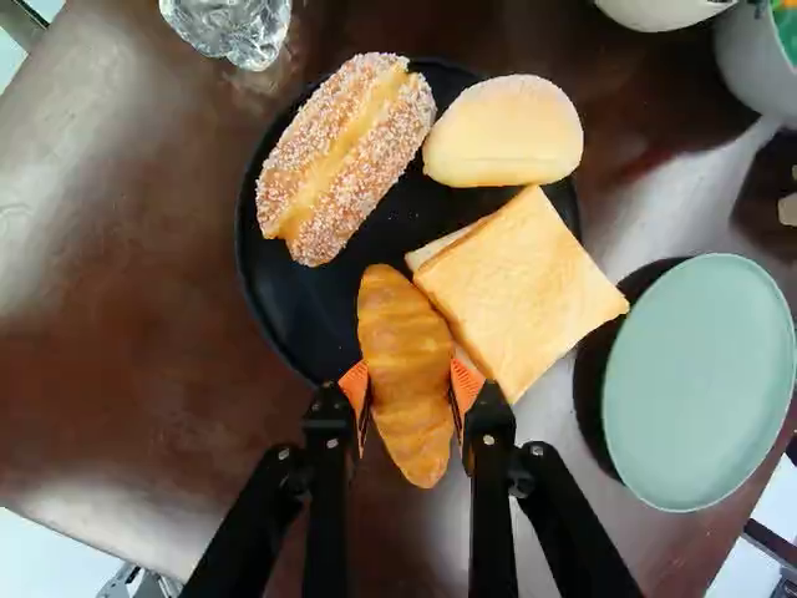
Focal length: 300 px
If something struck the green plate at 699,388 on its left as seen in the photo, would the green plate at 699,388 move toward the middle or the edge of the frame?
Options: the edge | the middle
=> the edge
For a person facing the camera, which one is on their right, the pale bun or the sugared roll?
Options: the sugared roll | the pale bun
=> the sugared roll
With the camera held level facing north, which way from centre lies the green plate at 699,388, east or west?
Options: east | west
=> east
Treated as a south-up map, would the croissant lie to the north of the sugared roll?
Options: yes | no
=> yes
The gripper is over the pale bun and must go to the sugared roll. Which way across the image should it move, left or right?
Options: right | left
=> left
